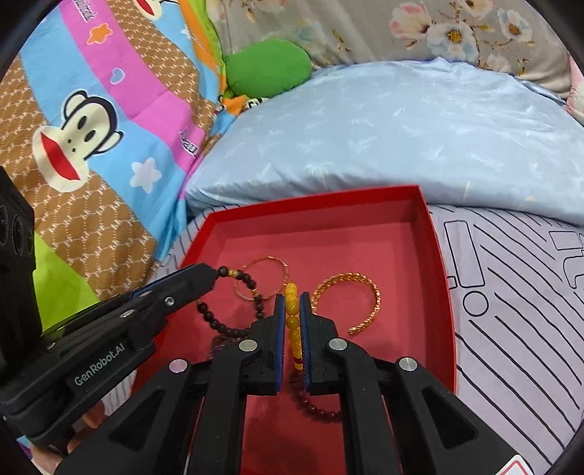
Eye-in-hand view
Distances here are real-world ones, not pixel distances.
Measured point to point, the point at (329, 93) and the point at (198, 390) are 25.8 inches apart.
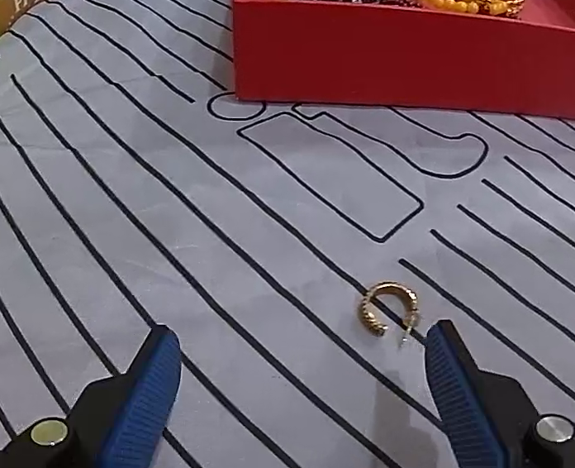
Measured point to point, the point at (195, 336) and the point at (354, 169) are 3.5 inches apart.
